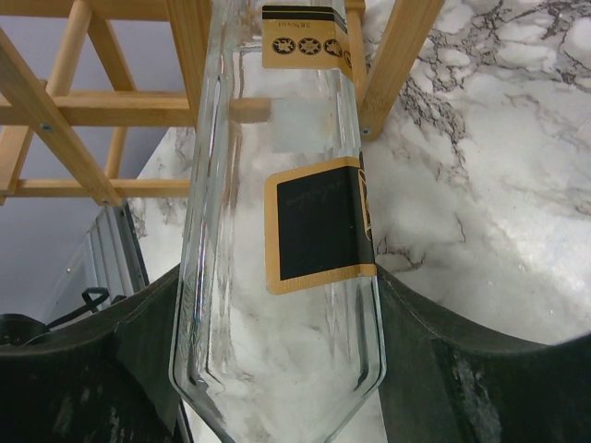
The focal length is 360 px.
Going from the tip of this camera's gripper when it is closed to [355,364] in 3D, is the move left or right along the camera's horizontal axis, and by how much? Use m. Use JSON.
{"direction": "right", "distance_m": 0.022}

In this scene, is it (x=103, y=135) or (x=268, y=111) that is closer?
(x=268, y=111)

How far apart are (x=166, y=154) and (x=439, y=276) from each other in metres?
0.390

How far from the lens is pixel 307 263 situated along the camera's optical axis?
11.0 centimetres

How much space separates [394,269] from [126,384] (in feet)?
0.549

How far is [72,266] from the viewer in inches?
22.41

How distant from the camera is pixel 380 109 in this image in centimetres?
22.4

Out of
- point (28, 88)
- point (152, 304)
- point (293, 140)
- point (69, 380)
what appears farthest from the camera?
point (28, 88)

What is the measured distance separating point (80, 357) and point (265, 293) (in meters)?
0.052

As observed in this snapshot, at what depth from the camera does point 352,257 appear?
0.369 feet

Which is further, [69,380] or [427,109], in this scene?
[427,109]

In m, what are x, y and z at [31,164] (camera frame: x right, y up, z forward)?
(-0.352, 0.079, 0.473)

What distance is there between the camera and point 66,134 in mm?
220

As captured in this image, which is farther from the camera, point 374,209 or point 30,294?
point 30,294

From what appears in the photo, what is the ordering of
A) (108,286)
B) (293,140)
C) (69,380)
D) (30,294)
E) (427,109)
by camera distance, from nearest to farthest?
(69,380)
(293,140)
(427,109)
(108,286)
(30,294)

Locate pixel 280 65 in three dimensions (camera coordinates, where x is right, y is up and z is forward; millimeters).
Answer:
(-7, 62, 141)

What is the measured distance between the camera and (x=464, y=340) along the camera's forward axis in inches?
2.74

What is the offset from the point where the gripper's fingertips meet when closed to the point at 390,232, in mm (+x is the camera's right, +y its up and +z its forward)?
(63, 15, 76)

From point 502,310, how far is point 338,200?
11.3cm

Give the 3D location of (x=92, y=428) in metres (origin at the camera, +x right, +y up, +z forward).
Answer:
(-0.040, -0.040, 0.069)

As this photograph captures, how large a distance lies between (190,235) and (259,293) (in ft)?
0.097

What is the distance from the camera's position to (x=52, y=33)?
0.405 meters

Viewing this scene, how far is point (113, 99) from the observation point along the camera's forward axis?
217mm

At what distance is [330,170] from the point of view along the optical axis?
0.123 m

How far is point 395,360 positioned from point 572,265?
119 millimetres

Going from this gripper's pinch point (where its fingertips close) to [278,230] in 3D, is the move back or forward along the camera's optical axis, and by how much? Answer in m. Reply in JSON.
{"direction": "back", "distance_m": 0.035}

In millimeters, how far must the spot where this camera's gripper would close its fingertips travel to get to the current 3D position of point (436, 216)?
107
